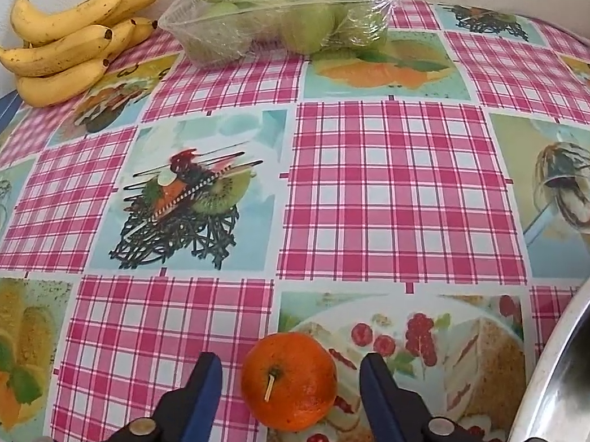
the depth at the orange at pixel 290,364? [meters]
approximately 0.115 meters
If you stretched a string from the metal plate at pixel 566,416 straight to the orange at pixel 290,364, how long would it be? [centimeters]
approximately 12.6 centimeters
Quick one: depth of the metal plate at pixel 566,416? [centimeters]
approximately 10.5 centimeters
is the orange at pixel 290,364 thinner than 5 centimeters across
yes
